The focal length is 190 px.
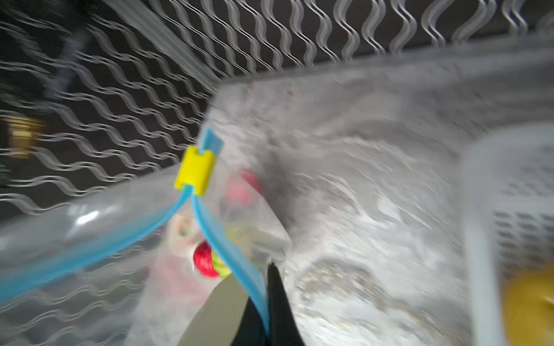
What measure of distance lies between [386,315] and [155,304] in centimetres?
46.9

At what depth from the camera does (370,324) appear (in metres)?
0.24

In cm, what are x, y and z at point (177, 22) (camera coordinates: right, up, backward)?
(-21.1, 32.0, -45.4)

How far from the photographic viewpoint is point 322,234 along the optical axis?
30.1cm

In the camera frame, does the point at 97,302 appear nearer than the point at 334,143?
No

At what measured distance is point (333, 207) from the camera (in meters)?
0.30

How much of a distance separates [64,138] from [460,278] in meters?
0.65

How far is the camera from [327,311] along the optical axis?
26.8cm

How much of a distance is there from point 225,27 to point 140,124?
29.8cm

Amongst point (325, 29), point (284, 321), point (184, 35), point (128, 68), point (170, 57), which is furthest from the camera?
point (170, 57)

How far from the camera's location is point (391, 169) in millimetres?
277

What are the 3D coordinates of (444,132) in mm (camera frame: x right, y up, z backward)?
(237, 44, -258)

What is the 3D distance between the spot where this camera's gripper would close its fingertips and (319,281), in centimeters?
23.1

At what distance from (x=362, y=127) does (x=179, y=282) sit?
473mm

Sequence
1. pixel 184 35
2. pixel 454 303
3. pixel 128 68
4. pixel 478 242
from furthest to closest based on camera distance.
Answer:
pixel 184 35
pixel 128 68
pixel 454 303
pixel 478 242

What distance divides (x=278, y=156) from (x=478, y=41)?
13.45 inches

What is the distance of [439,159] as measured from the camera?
25.2 cm

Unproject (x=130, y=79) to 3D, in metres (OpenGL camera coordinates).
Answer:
(-0.320, 0.195, -0.453)

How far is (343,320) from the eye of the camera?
256mm

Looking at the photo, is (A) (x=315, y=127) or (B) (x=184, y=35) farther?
(B) (x=184, y=35)

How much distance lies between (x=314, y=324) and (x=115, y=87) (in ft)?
1.89

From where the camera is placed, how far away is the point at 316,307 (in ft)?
0.91

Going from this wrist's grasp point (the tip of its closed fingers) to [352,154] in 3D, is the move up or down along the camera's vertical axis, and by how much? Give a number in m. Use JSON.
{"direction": "up", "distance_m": 0.071}

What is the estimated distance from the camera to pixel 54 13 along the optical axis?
340 millimetres

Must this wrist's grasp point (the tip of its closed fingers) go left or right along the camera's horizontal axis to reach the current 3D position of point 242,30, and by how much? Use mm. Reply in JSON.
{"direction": "left", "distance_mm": 53}

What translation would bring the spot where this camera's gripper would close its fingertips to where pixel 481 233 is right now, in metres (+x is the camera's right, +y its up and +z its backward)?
(0.160, 0.005, -0.049)

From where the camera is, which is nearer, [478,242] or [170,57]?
[478,242]
